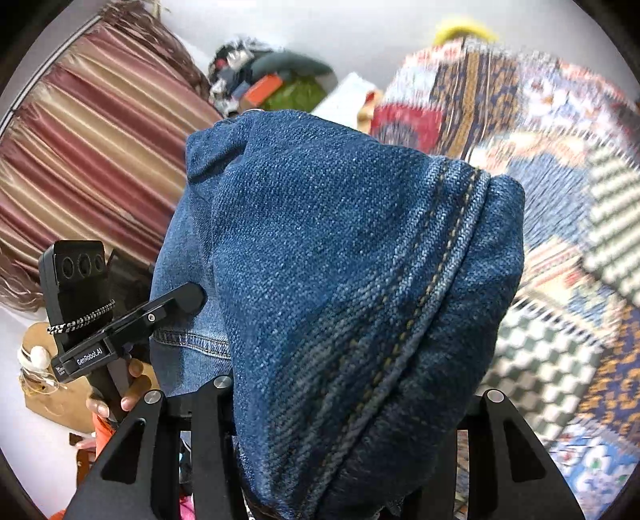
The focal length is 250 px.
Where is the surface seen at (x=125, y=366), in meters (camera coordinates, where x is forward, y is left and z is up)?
(0.150, 0.171, -0.084)

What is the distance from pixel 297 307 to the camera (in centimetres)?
6.1

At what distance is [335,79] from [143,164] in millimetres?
1379

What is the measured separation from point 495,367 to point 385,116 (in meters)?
0.484

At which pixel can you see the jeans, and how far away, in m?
(340, 260), 0.061 m

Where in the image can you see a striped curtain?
(92, 160)

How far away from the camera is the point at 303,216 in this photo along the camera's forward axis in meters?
0.069

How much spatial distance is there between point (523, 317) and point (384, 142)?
40.4cm

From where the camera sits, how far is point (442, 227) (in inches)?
2.21

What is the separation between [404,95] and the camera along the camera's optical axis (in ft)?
1.313

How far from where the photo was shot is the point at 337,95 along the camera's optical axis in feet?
2.396

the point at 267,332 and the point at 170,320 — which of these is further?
the point at 170,320

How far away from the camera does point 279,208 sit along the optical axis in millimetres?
74

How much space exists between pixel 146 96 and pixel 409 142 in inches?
70.08

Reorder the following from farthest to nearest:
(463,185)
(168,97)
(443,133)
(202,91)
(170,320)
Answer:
1. (202,91)
2. (168,97)
3. (443,133)
4. (170,320)
5. (463,185)

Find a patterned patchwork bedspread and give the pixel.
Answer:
[552,208]

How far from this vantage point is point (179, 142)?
1.297 m

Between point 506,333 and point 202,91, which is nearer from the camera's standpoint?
point 506,333

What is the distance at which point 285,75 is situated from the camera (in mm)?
1128

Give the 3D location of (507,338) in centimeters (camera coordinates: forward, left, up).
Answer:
(16.9, -16.8, -6.2)
